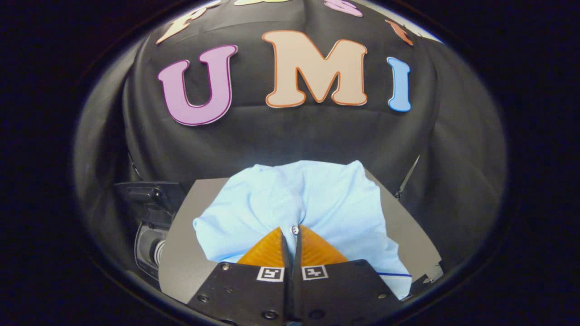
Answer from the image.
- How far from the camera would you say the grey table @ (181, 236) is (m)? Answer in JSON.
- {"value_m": 0.142}
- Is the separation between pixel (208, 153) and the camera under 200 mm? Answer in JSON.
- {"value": false}
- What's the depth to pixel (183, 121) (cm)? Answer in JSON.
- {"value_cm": 37.1}
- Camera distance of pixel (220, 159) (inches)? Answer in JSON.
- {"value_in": 19.2}
